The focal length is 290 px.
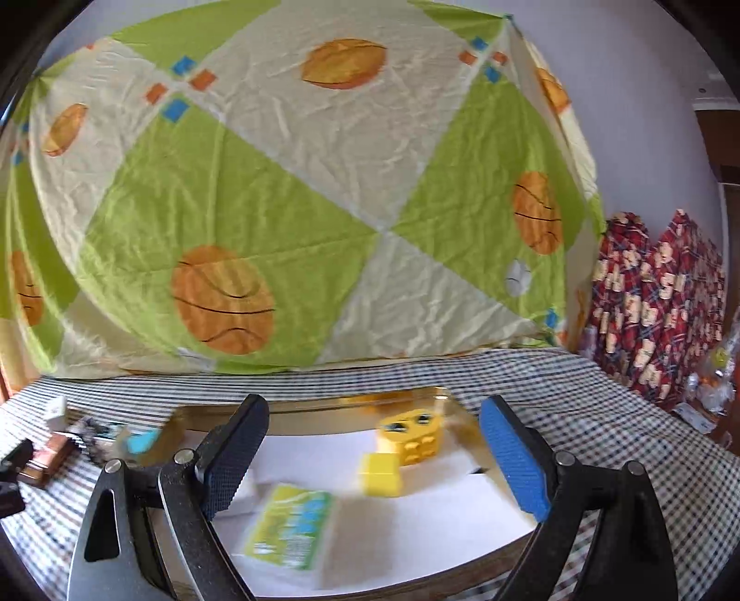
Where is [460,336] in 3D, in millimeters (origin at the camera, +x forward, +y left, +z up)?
(464, -146, -30)

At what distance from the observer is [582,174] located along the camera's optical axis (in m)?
0.45

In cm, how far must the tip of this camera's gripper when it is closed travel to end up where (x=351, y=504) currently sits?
12.8

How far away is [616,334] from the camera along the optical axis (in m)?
0.48

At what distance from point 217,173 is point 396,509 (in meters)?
0.44

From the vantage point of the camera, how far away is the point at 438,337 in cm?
45.4

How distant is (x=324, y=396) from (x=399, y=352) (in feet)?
0.47

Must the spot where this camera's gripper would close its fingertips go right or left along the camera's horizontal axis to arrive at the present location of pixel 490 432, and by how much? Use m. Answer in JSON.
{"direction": "right", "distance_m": 0.045}

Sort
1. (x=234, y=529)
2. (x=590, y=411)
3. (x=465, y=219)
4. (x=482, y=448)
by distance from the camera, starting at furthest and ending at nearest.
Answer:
1. (x=465, y=219)
2. (x=590, y=411)
3. (x=482, y=448)
4. (x=234, y=529)

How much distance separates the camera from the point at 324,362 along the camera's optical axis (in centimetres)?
42.8

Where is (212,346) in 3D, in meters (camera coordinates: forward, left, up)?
(0.370, 0.236, -0.041)

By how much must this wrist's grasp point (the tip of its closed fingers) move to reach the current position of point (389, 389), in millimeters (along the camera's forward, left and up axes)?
(258, -21, -62)

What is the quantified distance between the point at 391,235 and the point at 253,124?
0.880ft

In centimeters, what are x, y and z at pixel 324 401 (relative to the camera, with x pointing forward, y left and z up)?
(27.0, 4.8, -8.3)

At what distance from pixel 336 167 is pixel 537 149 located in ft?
1.32

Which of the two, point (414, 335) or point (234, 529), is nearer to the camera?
point (234, 529)

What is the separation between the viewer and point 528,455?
7.0 cm

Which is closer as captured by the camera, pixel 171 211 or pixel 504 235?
pixel 171 211

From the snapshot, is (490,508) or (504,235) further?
(504,235)

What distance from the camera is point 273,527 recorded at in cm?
13.7

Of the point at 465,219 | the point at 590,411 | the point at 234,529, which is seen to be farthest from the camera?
the point at 465,219

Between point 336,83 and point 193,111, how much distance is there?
0.23 meters

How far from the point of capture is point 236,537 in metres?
0.14

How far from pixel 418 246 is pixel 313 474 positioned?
13.12 inches

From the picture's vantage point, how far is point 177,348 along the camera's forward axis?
368 millimetres

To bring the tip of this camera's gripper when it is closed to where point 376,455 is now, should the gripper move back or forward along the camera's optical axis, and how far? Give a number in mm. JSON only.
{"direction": "forward", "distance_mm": 83}

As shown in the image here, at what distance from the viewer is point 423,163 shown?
385 millimetres
